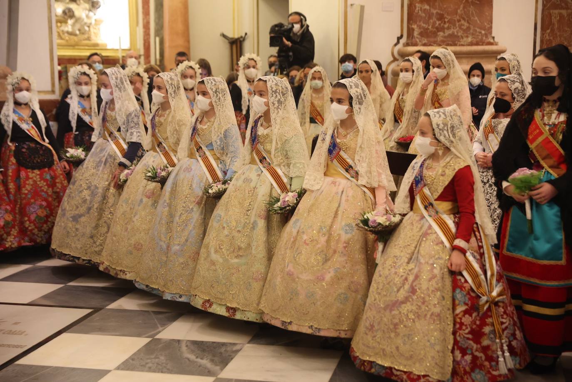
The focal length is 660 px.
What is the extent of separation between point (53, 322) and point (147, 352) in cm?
102

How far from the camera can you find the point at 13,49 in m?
7.44

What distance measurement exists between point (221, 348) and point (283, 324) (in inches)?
20.2

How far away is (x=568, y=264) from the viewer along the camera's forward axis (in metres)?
3.47

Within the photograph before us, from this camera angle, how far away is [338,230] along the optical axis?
3.80 meters

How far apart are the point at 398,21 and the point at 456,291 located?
5890 millimetres

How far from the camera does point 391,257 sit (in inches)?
134

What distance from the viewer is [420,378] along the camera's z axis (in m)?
3.18

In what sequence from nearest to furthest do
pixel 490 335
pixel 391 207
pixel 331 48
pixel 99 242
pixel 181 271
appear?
pixel 490 335 < pixel 391 207 < pixel 181 271 < pixel 99 242 < pixel 331 48

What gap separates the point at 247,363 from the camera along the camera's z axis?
3.86 meters

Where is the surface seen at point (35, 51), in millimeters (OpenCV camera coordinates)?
(-2857, -1591, 7551)

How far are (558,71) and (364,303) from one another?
1.61 m

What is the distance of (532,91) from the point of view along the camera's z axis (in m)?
3.61

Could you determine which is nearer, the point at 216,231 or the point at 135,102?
the point at 216,231

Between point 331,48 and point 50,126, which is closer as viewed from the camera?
point 50,126

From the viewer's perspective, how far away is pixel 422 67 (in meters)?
6.36

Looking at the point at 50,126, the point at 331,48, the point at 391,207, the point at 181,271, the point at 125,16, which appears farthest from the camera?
the point at 125,16

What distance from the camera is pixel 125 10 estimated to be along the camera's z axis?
12.3 meters

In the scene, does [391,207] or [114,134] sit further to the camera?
[114,134]

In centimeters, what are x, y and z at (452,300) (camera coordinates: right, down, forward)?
(81, 54, 324)

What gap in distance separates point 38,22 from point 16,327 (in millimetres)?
4212

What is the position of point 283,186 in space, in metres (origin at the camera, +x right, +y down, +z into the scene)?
(-0.01, -0.03, 4.30)

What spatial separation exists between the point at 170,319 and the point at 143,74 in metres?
3.20
